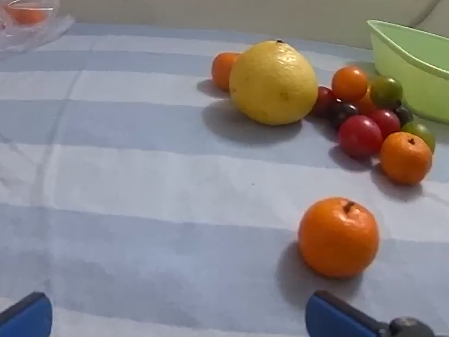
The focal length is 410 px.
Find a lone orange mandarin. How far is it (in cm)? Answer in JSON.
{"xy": [338, 238], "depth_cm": 17.5}
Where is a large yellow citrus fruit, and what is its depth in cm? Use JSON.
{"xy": [273, 83], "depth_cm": 26.2}
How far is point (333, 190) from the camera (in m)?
0.242
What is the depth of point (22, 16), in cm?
41.6
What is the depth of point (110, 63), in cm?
37.6
